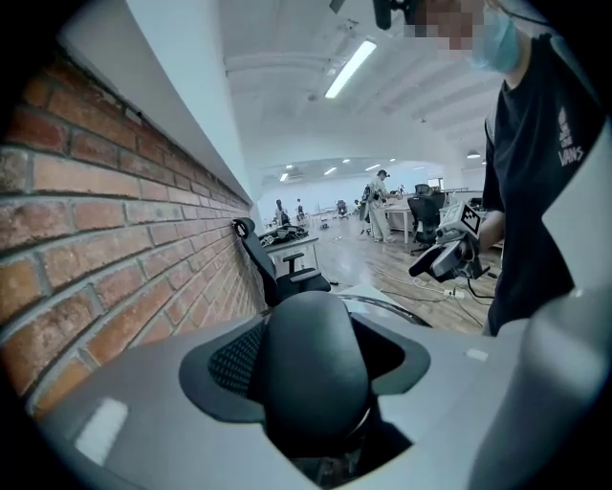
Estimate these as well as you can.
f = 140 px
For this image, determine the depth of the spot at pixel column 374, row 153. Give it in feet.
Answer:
~9.9 feet.
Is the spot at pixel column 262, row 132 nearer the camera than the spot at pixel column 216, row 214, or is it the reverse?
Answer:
The spot at pixel column 216, row 214.
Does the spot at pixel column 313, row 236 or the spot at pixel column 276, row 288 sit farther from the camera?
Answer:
The spot at pixel column 313, row 236.
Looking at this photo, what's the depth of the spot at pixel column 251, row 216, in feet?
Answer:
~8.6 feet.
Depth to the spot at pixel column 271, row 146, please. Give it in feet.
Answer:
~8.1 feet.
